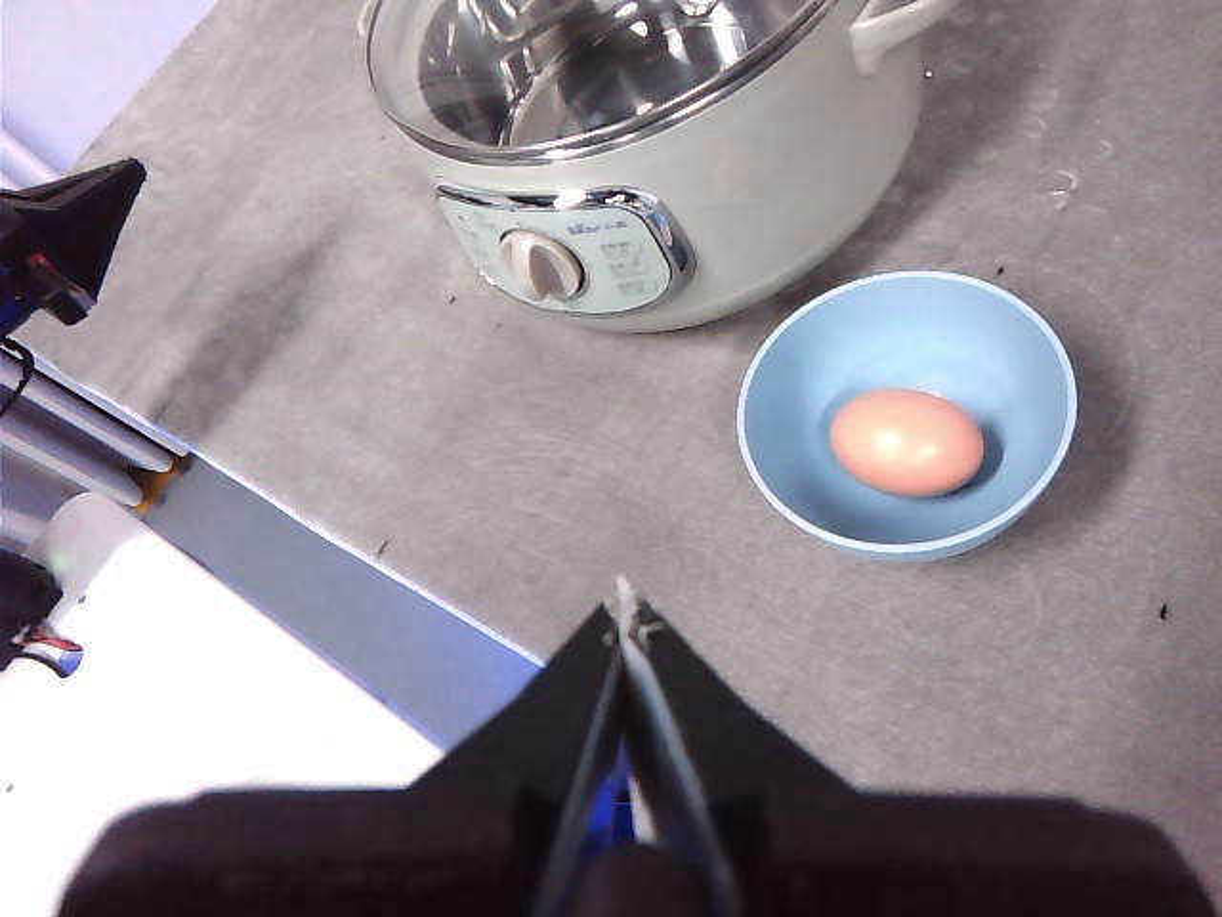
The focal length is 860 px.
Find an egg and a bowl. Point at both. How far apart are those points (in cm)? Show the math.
Egg: pixel (909, 444), depth: about 33.1 cm
Bowl: pixel (948, 335), depth: about 35.4 cm
Gap across the image: about 5.1 cm
Depth gap = 35.4 - 33.1 = 2.3 cm
Total distance = sqrt(gap across the image^2 + depth gap^2) = sqrt(5.1^2 + 2.3^2) = 5.6 cm
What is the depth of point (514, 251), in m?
0.37
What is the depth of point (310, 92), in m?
0.67
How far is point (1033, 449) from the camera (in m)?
0.32
